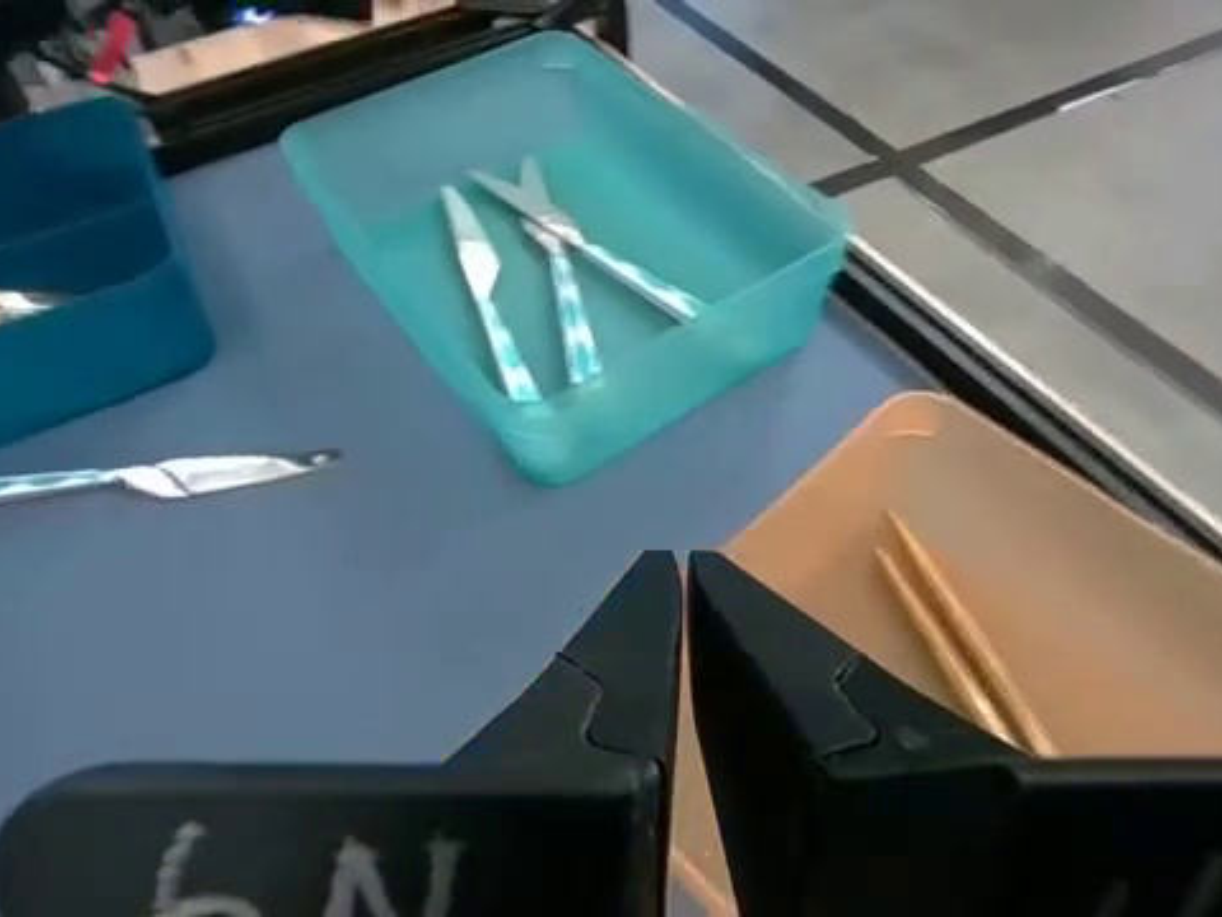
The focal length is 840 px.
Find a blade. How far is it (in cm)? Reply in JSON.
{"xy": [202, 475], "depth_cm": 38.5}
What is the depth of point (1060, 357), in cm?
152.0
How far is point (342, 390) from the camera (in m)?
0.42
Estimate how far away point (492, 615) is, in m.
0.34
